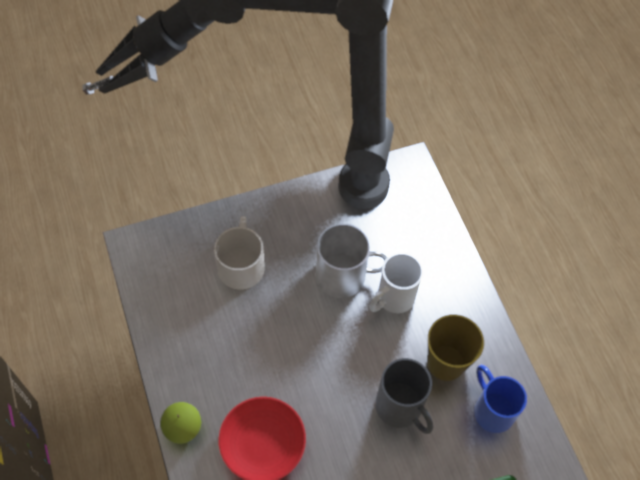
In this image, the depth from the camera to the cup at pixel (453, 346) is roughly 1.5 meters.
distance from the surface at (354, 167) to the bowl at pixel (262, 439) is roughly 0.5 meters
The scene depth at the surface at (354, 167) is 1.5 meters.
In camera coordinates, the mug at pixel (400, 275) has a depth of 1.6 meters.
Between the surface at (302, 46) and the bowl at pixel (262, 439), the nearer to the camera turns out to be the bowl at pixel (262, 439).
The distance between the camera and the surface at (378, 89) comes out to 1.4 meters.
